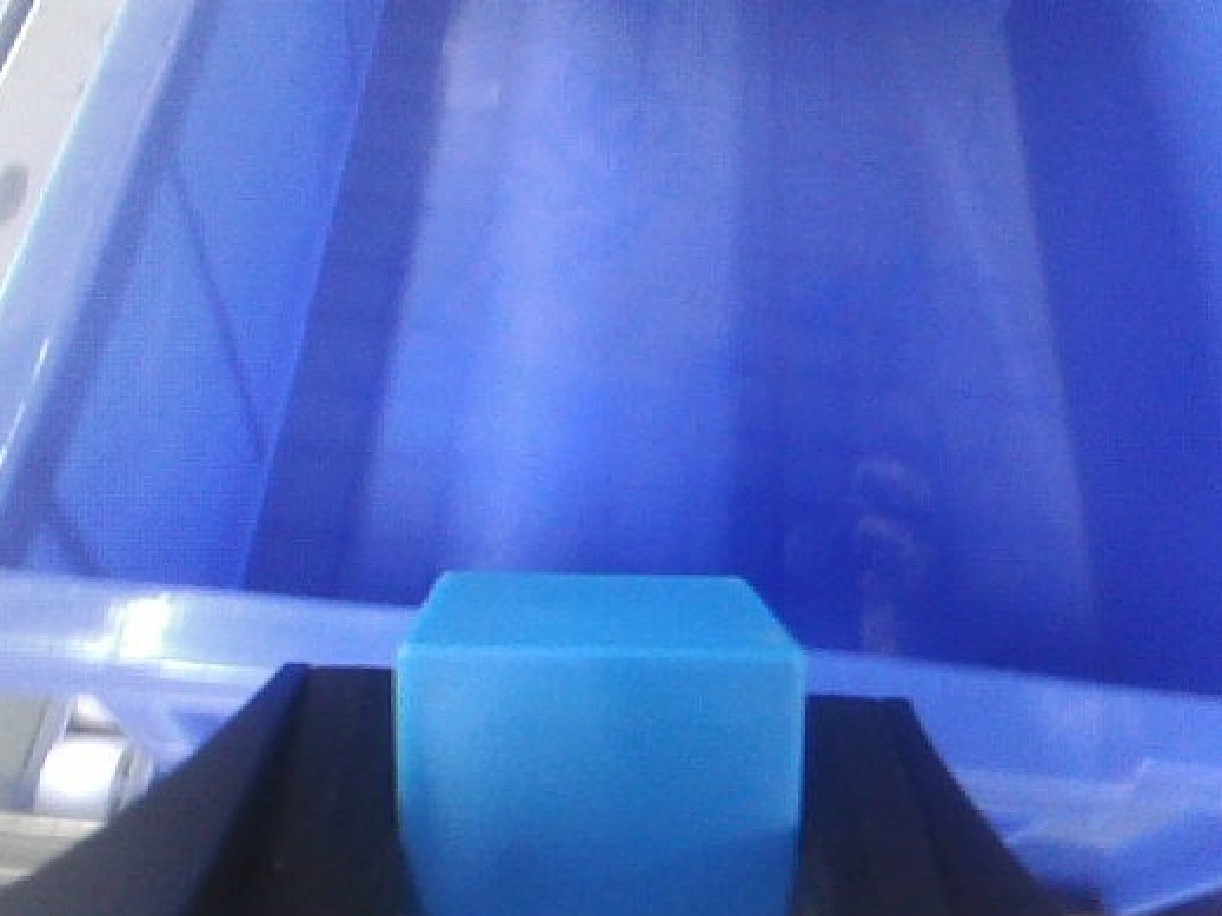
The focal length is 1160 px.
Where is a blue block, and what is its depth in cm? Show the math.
Position in the image: (599, 728)
Edge pixels: (401, 801), (797, 801)
Span in pixels = 797 - 401 = 396 px
Actual span ≈ 3.3 cm
Distance = focal length * actual span / span in pixels = 1160 * 3.3 / 396 = 9.7 cm
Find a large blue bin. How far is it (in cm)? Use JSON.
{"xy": [921, 316], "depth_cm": 49.1}
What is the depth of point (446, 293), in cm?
46.9
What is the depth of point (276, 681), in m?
0.11
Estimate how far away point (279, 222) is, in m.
0.40
